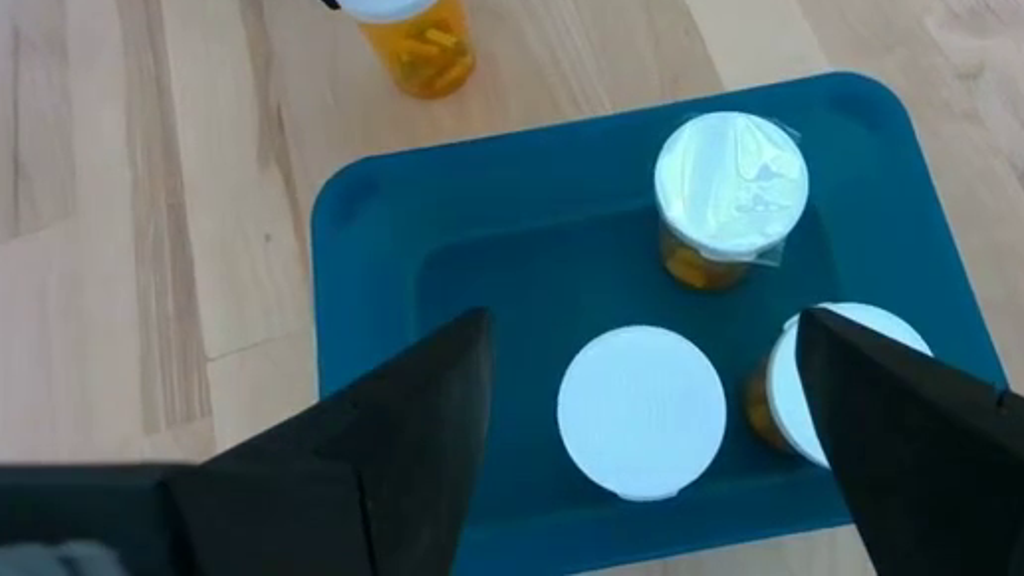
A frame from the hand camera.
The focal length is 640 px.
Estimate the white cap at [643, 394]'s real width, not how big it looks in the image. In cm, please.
4 centimeters.
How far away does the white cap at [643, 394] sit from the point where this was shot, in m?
0.17 meters.
